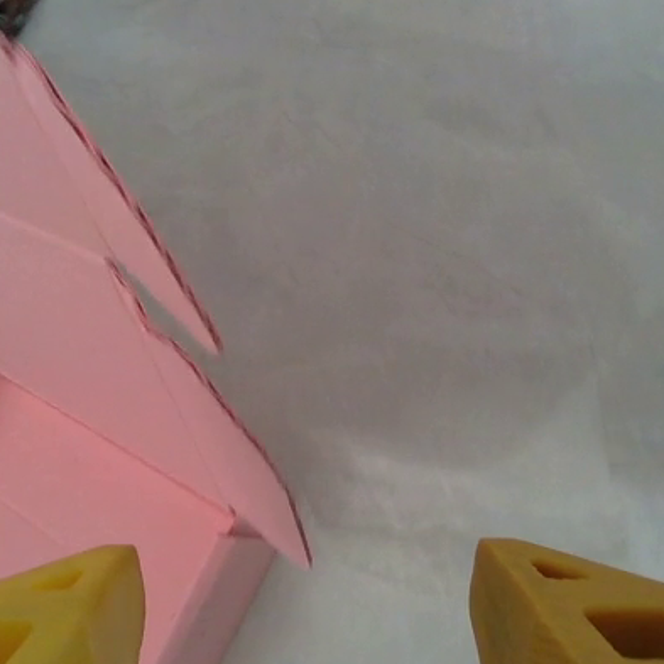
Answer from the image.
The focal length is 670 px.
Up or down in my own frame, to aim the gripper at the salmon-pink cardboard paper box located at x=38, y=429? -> down
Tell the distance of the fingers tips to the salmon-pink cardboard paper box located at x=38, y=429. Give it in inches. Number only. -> 8.1
